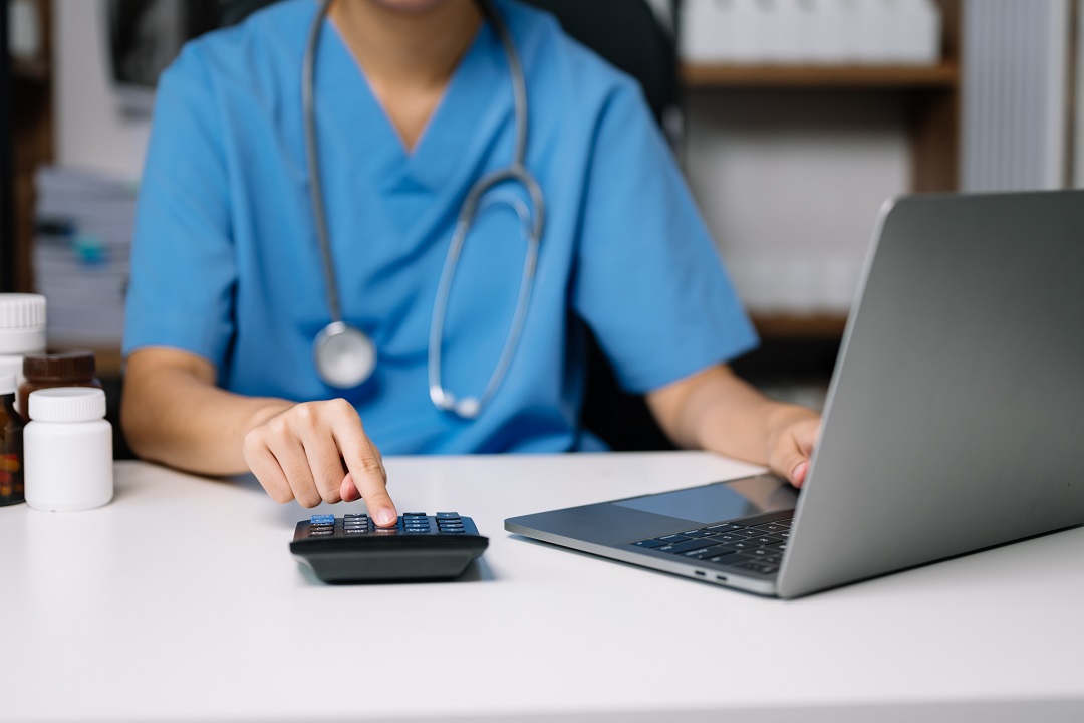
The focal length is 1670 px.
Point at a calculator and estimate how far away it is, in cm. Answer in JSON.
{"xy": [387, 546], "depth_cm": 99.4}
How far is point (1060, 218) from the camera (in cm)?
98.0
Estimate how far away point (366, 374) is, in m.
1.527
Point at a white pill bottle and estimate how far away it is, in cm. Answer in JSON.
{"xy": [67, 450], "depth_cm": 115.5}
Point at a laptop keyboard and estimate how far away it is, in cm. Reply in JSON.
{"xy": [729, 544], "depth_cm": 104.9}
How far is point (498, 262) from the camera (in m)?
1.606
